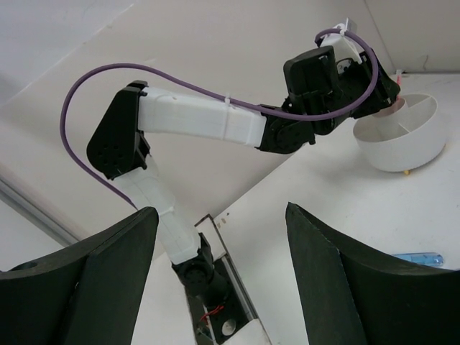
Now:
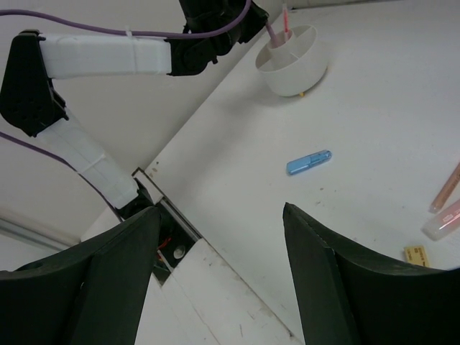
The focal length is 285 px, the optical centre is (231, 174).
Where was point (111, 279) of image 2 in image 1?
on the gripper
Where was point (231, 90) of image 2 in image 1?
[320, 152]
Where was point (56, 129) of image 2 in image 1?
[132, 177]
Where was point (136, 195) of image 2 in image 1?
[196, 254]
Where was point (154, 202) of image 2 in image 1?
[215, 258]
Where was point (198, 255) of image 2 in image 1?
[249, 339]
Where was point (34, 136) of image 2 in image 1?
[112, 179]
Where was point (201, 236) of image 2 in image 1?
[257, 316]
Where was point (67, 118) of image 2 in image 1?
[145, 167]
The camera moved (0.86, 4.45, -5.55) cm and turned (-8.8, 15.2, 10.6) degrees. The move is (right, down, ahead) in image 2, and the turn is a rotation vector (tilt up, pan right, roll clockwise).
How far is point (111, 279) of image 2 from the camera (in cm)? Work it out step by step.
Same point in image 1: it moves with the camera, so can't triangulate
Estimated depth ≈ 8.9 cm
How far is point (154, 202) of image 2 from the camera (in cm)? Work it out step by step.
Same point in image 1: (215, 258)
Lens distortion: small
Corrected for the turn = (215, 258) rotated by (8.8, -15.2, -10.6) degrees = (151, 223)
Shift in y = 223 - 202 = 21 px
Pixels from centre = 223 - 174 = 49 px
Depth = (focal length × move down - pixels from centre × move ahead) / shift = (285 × 4.45 - 49 × (-5.55)) / 21 = (1268.25 - (-271.95)) / 21 = 1540.2 / 21 = 73.3 cm
